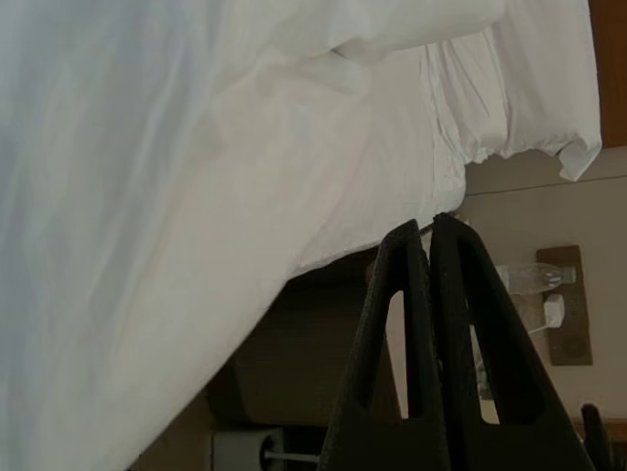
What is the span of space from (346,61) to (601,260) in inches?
32.34

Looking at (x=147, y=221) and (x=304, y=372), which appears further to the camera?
(x=304, y=372)

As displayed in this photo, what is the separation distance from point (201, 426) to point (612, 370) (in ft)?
2.882

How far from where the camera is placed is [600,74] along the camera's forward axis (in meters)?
1.043

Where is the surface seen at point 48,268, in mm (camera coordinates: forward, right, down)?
(291, -123, 16)

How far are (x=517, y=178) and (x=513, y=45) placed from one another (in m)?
0.293

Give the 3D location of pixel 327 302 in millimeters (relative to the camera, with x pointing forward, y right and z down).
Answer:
(1119, 28, 126)

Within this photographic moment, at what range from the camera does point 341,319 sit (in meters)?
1.114

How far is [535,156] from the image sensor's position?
1155mm

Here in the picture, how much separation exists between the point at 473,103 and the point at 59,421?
33.16 inches

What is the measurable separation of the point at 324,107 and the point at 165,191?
0.702ft

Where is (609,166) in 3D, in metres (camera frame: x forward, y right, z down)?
(1.085, 0.563, -0.133)

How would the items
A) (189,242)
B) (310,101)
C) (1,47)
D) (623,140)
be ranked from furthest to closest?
(623,140)
(310,101)
(189,242)
(1,47)

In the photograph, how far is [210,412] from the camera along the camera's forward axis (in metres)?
1.321

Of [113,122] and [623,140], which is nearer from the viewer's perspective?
[113,122]

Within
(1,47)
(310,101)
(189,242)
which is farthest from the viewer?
(310,101)

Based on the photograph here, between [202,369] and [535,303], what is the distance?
0.943m

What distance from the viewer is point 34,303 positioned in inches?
11.46

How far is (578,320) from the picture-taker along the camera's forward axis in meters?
1.169

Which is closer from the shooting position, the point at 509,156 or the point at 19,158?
the point at 19,158

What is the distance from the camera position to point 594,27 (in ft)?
3.372

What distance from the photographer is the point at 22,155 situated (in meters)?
0.282

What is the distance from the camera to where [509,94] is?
1.018 m
